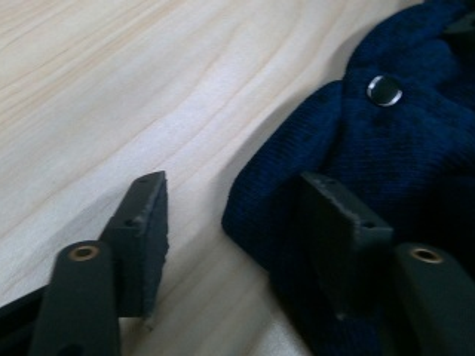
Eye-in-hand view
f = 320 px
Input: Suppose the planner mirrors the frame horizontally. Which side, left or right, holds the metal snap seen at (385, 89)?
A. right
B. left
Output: B
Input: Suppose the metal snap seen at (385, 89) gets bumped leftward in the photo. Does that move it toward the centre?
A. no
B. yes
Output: B
